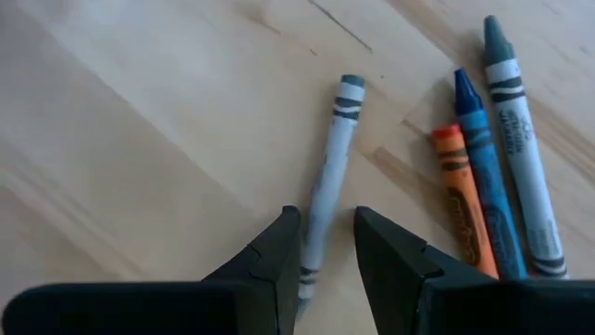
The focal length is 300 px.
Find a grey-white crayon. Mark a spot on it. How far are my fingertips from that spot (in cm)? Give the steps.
Where the fingertips would meet: pixel (332, 219), depth ≈ 10.9 cm
Grey-white crayon: pixel (327, 158), depth ≈ 10.5 cm
Forward = object depth - fingertip depth = 10.5 - 10.9 = -0.4 cm
Right of the fingertips ≈ -0.2 cm
Down from the fingertips ≈ -2.2 cm
Total distance = √(forward² + right² + down²) = √((-0.4)² + (-0.2)² + (-2.2)²) = 2.2 cm
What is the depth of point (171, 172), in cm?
11.6
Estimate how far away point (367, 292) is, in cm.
9.0
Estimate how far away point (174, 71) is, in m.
0.11
